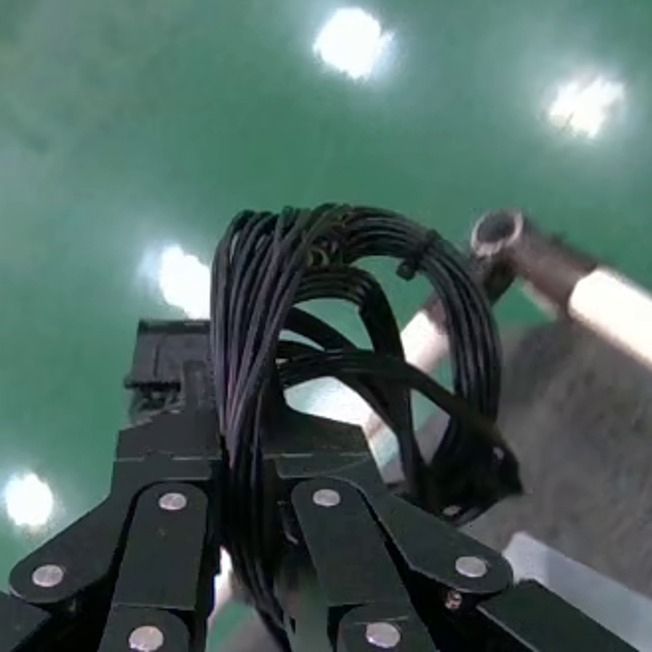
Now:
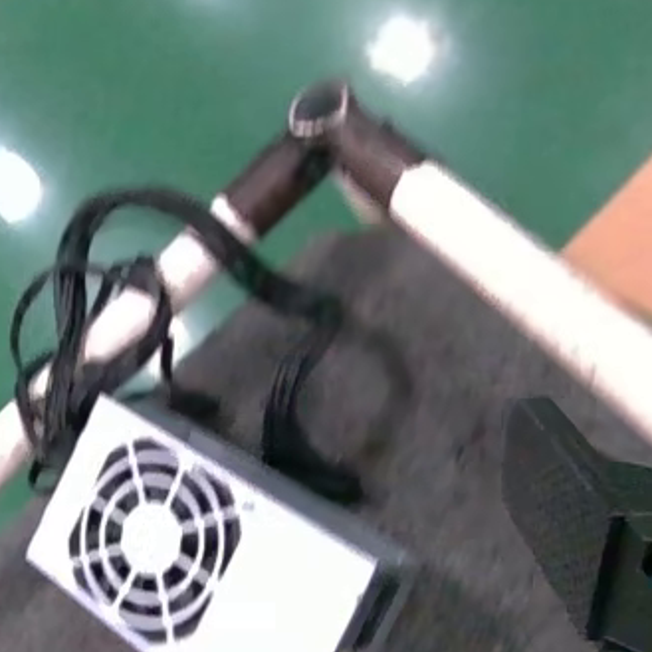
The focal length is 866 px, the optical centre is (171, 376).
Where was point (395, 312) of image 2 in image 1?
[587, 392]
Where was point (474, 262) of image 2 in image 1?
[650, 349]
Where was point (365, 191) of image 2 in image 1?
[546, 294]
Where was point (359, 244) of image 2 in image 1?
[547, 336]
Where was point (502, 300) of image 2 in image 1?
out of view
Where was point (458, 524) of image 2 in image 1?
out of view
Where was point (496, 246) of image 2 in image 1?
out of view
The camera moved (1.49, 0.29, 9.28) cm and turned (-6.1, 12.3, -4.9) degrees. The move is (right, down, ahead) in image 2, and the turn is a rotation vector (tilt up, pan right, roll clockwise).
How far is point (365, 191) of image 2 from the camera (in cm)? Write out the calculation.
Same point in image 1: (546, 294)
Lens distortion: small
Without the rotation = (546, 294) rotated by (6.1, -12.3, 4.9) degrees = (354, 231)
Parallax in y = 231 − 191 = 40 px
Pixels from centre = 231 − 376 = -145 px
Depth = (focal length × move down − pixels from centre × move ahead) ÷ parallax = (866 × 0.29 − (-145) × 9.28) ÷ 40 = (251.14 − (-1345.6)) ÷ 40 = 1596.74 ÷ 40 = 39.9 cm
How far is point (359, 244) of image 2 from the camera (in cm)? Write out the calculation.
Same point in image 1: (547, 336)
Lens distortion: small
Without the rotation = (547, 336) rotated by (6.1, -12.3, 4.9) degrees = (350, 271)
Parallax in y = 271 − 244 = 27 px
Pixels from centre = 271 − 376 = -105 px
Depth = (focal length × move down − pixels from centre × move ahead) ÷ parallax = (866 × 0.29 − (-105) × 9.28) ÷ 27 = (251.14 − (-974.4)) ÷ 27 = 1225.54 ÷ 27 = 45.4 cm
